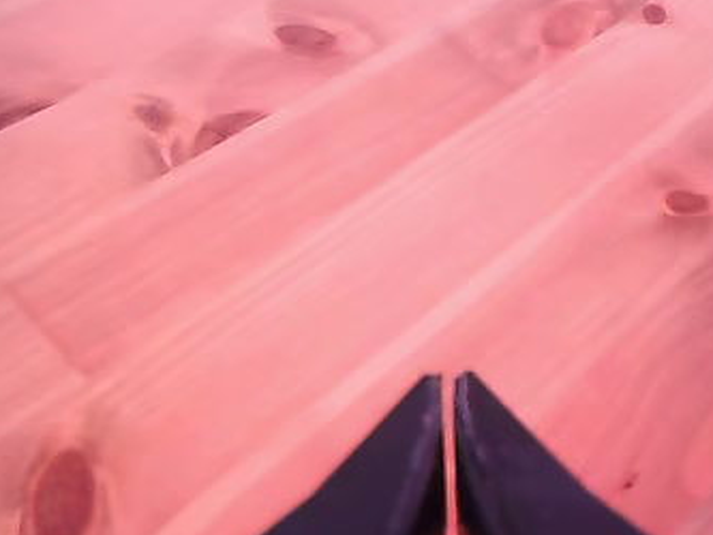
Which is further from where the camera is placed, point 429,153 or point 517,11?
point 517,11

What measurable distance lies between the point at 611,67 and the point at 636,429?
0.158m

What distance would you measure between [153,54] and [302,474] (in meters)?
0.167

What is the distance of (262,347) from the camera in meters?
0.288

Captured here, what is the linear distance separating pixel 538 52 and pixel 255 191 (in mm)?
134

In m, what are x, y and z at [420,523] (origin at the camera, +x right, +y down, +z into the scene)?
(0.006, 0.025, 0.096)

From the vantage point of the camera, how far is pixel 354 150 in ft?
1.102

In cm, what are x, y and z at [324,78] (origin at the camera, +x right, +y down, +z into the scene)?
(-1.2, -7.0, 35.4)

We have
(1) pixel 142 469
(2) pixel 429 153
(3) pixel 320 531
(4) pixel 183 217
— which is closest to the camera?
(3) pixel 320 531

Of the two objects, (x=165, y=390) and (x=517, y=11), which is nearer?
(x=165, y=390)

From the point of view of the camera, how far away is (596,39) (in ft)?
1.264

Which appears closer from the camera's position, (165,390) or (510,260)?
(165,390)

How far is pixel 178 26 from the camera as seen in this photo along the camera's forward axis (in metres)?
0.360

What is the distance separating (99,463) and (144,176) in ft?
0.321

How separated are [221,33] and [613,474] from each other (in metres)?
0.210

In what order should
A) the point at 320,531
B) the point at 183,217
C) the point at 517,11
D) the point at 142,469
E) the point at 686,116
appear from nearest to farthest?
the point at 320,531 < the point at 142,469 < the point at 183,217 < the point at 686,116 < the point at 517,11

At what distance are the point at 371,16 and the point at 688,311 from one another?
0.547 feet

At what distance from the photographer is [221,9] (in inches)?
14.49

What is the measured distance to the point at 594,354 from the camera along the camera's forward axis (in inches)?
11.80

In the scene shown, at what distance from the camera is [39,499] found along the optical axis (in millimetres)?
257

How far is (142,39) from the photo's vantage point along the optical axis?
35.4 cm

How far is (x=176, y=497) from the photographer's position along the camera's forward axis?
261mm

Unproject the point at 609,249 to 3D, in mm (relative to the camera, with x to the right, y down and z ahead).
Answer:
(86, -6, 324)
